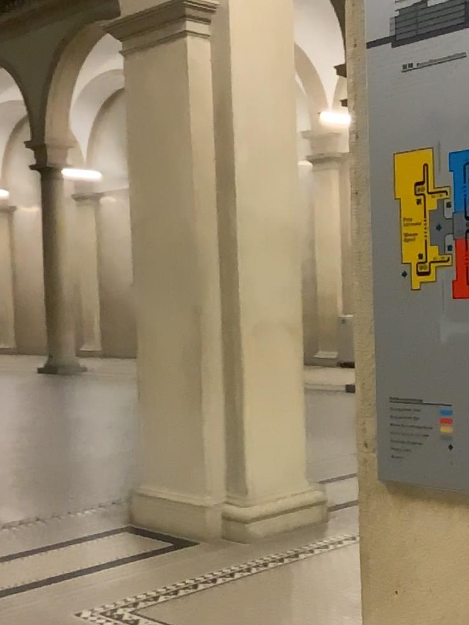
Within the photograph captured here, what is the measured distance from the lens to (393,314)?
156 centimetres

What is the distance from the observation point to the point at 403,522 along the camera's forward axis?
1574 mm

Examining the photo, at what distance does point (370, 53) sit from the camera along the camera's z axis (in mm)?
1580

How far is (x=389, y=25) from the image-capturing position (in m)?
1.55

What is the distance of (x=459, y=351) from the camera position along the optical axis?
147 cm

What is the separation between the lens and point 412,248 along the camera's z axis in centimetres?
152

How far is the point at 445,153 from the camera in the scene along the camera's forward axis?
147cm

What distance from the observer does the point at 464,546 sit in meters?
1.49
